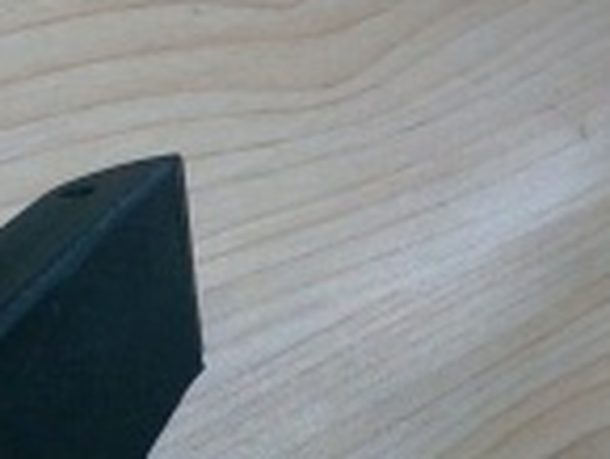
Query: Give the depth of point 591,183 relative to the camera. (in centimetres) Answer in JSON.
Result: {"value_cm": 16.5}
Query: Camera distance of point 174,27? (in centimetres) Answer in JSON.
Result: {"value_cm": 18.8}
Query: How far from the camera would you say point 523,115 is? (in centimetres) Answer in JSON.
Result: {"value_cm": 17.5}
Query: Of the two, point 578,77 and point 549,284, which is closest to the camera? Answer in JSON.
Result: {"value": "point 549,284"}
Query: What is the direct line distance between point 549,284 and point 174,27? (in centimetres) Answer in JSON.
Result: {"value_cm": 9.0}
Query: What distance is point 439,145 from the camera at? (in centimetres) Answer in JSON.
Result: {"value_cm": 17.0}
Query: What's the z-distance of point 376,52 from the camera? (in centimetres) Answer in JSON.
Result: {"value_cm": 18.5}
